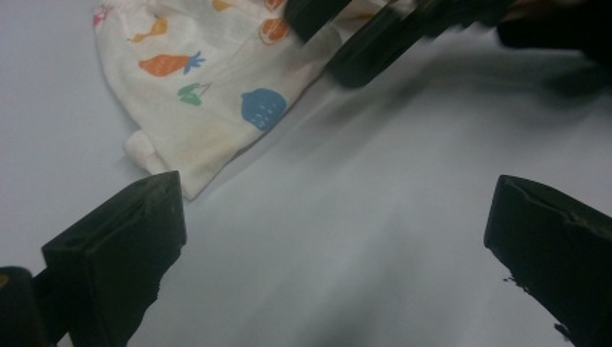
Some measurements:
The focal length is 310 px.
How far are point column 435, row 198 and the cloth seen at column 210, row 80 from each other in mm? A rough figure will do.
approximately 161 millimeters
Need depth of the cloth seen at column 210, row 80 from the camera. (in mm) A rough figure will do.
approximately 212 millimeters
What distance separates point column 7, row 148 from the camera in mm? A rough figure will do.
approximately 166 millimeters
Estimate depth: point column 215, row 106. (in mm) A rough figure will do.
approximately 196 millimeters
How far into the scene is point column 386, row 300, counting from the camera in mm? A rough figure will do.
approximately 136 millimeters
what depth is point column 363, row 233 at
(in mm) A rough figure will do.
approximately 154 millimeters
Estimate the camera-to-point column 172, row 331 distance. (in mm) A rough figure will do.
approximately 121 millimeters
